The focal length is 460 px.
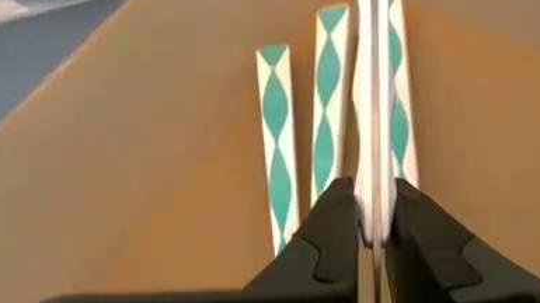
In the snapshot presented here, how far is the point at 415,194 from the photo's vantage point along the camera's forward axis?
90 millimetres

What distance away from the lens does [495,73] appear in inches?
6.94

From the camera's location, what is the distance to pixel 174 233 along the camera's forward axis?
187 millimetres

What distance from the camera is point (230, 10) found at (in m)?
0.183

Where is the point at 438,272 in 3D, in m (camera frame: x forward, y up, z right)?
(0.062, -0.017, 0.023)

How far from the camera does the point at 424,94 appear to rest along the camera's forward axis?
0.593 feet

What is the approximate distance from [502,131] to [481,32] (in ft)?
0.156

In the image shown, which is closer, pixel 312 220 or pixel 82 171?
pixel 312 220

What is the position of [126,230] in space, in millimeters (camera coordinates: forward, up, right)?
(191, -31, -56)

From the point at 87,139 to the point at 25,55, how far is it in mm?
128

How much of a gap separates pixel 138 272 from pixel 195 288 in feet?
0.082

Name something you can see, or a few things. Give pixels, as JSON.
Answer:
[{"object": "thin silver utensil", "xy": [369, 45]}]

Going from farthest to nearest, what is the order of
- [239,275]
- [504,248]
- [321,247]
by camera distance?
[239,275] > [504,248] > [321,247]

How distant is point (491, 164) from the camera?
6.38 inches

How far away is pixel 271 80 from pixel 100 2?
0.130 meters

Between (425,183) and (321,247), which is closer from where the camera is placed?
(321,247)

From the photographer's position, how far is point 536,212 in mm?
151

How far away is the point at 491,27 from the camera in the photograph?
0.183 m
